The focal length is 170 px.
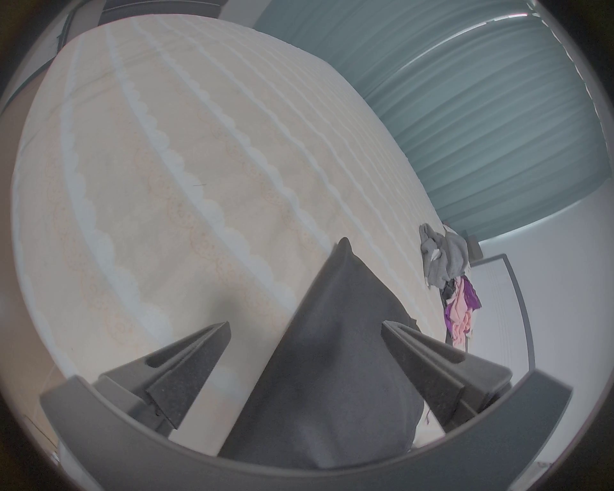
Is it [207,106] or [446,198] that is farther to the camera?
[446,198]

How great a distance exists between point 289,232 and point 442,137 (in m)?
1.569

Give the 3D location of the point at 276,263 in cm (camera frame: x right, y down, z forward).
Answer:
(-2.5, 1.5, 13.6)

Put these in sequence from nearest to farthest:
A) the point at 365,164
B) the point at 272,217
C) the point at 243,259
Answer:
the point at 243,259 < the point at 272,217 < the point at 365,164

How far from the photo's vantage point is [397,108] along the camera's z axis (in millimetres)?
975

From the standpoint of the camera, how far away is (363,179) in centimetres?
29.5

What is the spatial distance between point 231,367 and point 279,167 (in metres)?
0.186

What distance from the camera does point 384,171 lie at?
412 millimetres

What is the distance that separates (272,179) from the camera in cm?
16.0

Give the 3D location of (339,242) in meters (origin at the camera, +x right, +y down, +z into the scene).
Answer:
(0.037, -0.003, 0.184)

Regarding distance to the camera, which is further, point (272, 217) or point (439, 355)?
point (272, 217)

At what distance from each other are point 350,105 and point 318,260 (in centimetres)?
64.1

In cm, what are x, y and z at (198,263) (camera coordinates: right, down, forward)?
(-7.2, 1.2, 9.8)

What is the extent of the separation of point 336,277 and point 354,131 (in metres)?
0.410

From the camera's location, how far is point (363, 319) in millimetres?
162

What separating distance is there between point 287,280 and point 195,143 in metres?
0.149

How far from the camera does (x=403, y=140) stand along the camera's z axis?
43.58 inches

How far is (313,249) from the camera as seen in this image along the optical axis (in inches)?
6.53

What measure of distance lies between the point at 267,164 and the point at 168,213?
4.26 inches

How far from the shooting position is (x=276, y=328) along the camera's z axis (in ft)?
0.385

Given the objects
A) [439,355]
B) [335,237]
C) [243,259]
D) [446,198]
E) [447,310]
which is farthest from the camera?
[446,198]

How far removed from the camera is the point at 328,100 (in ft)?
1.167

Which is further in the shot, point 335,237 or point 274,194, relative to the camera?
point 335,237
